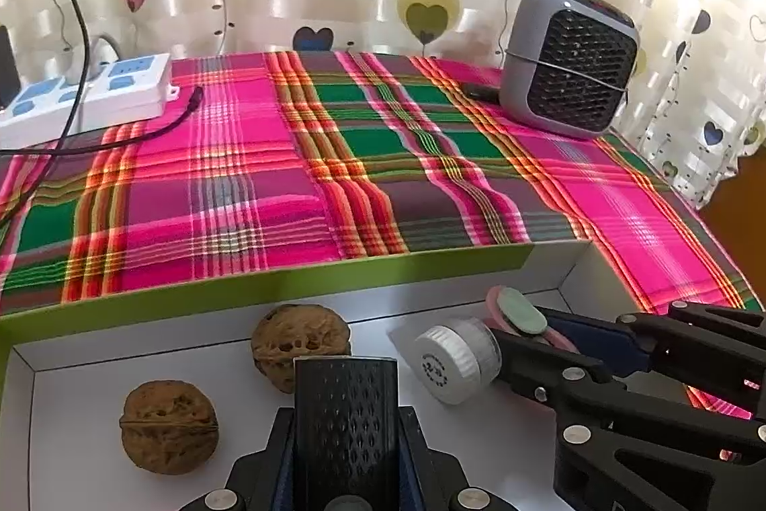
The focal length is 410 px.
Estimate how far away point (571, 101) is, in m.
0.27
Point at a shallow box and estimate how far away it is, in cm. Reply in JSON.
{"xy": [278, 278], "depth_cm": 12.6}
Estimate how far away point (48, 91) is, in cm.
22.0
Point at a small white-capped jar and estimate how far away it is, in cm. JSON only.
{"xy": [456, 362], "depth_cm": 12.4}
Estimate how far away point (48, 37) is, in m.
0.27
